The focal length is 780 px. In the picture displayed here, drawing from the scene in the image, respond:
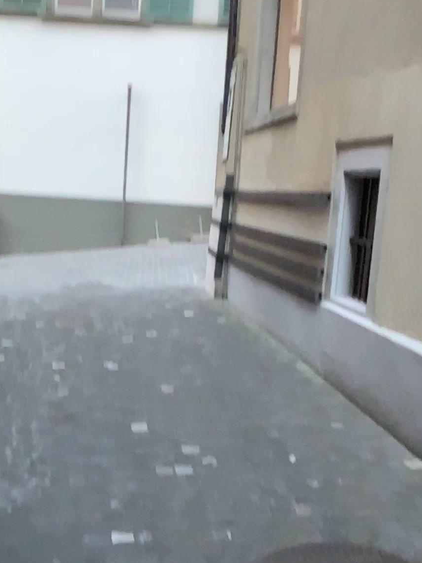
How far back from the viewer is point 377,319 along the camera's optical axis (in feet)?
15.8

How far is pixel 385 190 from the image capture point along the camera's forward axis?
4790mm

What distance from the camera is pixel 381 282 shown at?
480 centimetres

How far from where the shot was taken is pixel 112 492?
3636mm

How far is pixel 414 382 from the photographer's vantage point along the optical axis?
4218 millimetres

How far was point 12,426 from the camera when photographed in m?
4.53

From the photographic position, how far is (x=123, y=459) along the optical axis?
4.08 metres

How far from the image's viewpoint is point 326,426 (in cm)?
472

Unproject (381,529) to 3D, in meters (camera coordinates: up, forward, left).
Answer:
(-1.06, 3.31, -0.73)

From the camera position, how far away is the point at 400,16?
179 inches
